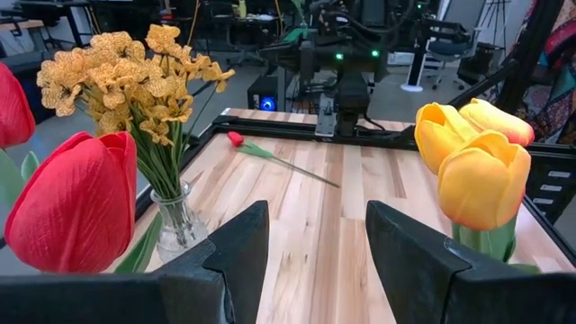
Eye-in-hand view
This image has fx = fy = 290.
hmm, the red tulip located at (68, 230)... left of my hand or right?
left

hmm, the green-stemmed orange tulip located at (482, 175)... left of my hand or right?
right

